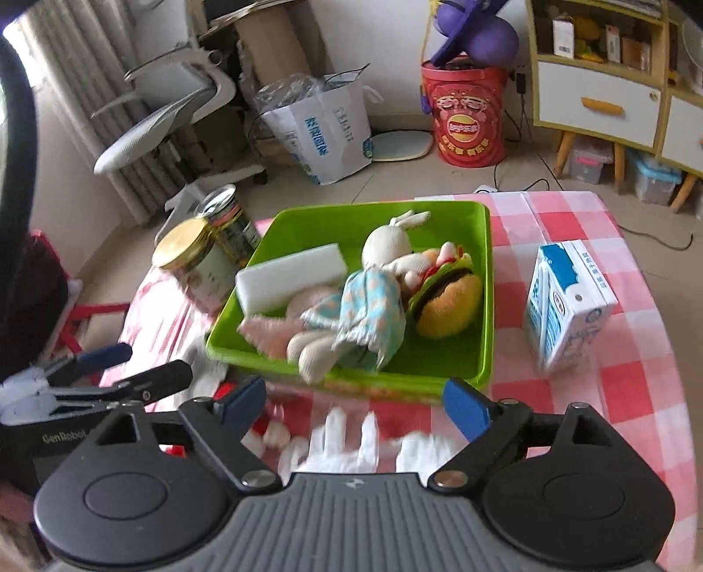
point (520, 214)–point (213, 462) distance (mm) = 429
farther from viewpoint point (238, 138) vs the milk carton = point (238, 138)
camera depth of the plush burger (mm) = 251
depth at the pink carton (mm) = no pink carton visible
